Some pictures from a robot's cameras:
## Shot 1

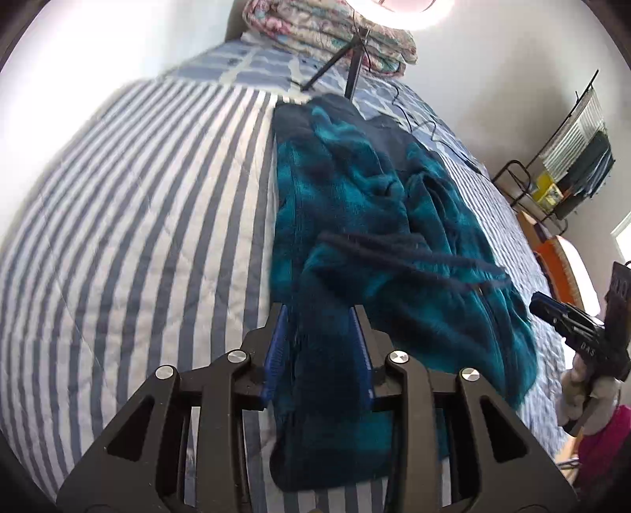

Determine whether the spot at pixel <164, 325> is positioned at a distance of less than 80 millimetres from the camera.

No

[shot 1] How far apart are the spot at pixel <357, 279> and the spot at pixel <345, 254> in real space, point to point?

I'd say 18 millimetres.

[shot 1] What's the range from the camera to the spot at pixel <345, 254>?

Around 156 millimetres.

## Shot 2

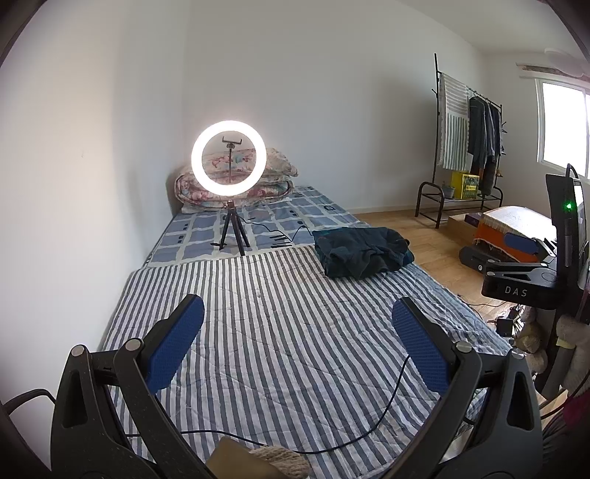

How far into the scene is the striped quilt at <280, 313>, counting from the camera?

Looks like 555 millimetres.

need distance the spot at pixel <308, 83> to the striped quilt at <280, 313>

1804 millimetres or so.

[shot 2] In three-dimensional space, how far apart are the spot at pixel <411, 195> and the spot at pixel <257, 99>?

That's roughly 1902 millimetres.

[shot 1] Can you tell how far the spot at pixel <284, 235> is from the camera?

It's about 186 millimetres away.

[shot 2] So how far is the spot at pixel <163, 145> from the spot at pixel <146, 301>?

Approximately 905 millimetres.

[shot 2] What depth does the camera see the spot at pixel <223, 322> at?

Estimated at 514 millimetres.

